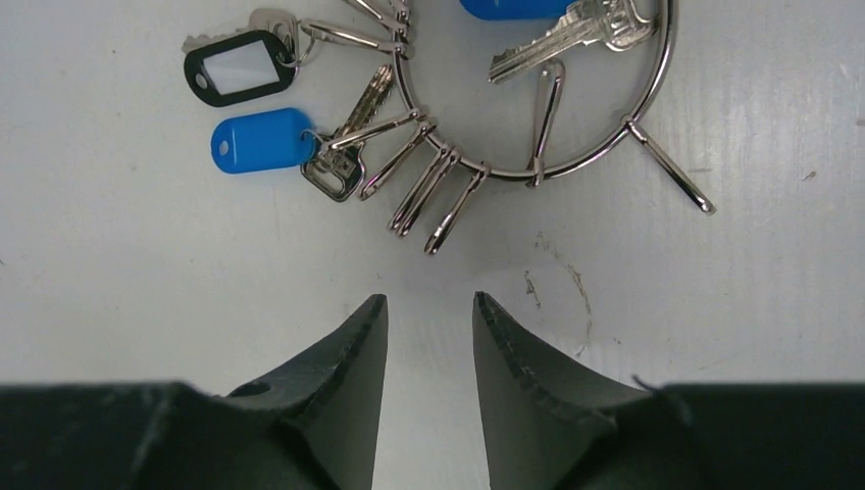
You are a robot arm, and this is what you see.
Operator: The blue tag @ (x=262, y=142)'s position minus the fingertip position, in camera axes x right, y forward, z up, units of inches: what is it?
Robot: (-2.5, 0.7, 2.3)
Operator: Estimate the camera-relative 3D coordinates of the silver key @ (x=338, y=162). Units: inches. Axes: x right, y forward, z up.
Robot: (-1.4, 6.6, 1.3)
